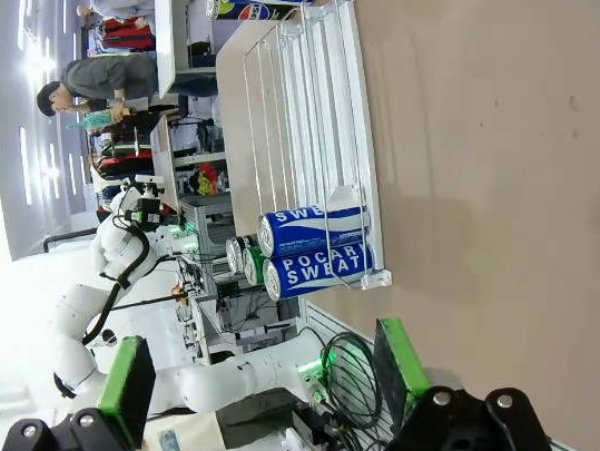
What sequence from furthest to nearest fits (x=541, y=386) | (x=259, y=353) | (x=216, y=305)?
(x=216, y=305) → (x=259, y=353) → (x=541, y=386)

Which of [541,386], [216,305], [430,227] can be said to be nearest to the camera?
[541,386]

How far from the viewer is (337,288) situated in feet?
2.080

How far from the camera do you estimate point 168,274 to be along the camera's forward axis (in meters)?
3.193

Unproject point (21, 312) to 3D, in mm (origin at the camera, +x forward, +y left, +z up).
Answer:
(3267, 2733, -856)

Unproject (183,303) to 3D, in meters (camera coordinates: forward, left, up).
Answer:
(2.767, 0.830, -0.556)

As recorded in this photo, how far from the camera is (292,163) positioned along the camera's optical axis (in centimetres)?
70.9

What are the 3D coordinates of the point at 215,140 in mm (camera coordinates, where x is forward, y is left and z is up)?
(3568, 763, 770)

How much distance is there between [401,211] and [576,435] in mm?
305

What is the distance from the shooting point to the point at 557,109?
9.99 inches

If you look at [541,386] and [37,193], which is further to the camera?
[37,193]

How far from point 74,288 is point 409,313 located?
2.737 feet

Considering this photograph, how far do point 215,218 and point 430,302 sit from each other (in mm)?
2345

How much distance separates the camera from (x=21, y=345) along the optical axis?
322.7 centimetres

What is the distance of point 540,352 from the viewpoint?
0.298m

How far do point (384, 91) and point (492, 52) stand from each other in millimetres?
160

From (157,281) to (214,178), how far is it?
3.824 feet

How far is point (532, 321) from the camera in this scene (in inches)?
11.99

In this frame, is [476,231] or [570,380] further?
[476,231]

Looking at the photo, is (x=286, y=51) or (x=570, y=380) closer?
(x=570, y=380)

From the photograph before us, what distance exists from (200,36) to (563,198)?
14.463ft

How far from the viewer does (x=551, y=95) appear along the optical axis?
0.256 m

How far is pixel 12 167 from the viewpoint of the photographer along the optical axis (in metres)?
3.576
